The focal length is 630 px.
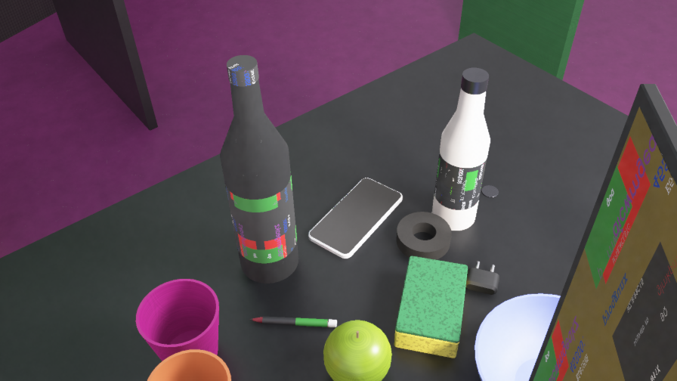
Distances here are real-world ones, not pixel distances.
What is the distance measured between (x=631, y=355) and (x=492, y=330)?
380 millimetres

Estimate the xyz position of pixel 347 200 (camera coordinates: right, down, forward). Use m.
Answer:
(0.012, 0.014, 0.897)

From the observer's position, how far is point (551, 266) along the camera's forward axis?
81.7 cm

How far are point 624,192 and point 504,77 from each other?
0.812 metres

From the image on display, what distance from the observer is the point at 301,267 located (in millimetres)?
822

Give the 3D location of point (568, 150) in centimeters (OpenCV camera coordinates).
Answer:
(35.6, -6.3, 98.1)

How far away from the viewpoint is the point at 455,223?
85.4 centimetres

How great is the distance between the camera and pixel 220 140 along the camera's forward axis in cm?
236.1

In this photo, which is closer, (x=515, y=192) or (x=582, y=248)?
(x=582, y=248)

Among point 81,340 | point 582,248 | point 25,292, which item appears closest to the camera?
point 582,248

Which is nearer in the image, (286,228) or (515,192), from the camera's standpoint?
(286,228)

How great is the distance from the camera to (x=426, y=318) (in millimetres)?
718

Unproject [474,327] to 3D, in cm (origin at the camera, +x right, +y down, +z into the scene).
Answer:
(16.1, 16.3, 75.2)

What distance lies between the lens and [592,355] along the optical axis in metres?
0.391

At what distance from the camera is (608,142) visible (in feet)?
3.256

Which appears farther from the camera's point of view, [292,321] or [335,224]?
[335,224]

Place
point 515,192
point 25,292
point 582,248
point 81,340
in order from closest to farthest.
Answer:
point 582,248 < point 81,340 < point 25,292 < point 515,192

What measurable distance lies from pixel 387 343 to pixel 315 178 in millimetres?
331

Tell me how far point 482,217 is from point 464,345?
0.691 ft

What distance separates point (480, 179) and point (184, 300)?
15.47 inches

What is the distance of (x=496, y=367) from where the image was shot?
0.699 m

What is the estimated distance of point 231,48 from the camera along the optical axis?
2.820 meters

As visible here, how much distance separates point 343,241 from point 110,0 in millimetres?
1575
